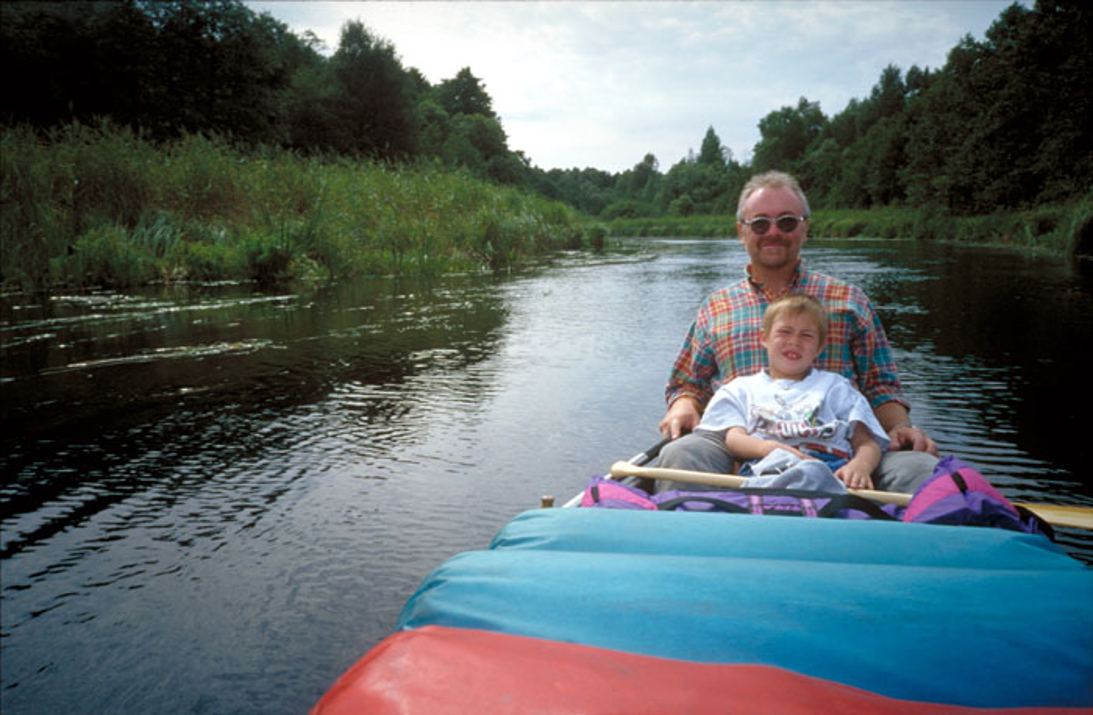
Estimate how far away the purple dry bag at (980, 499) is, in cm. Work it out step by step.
Opposite edges: (901, 512), (1053, 532)
Real span ≈ 36.4 cm
Span in the image = √((1053 - 901)² + (532 - 512)²) = 153 px
Focal length ≈ 770 px
Distance = focal length × real span / span in the image = 770 × 36.4 / 153 = 183.2 cm
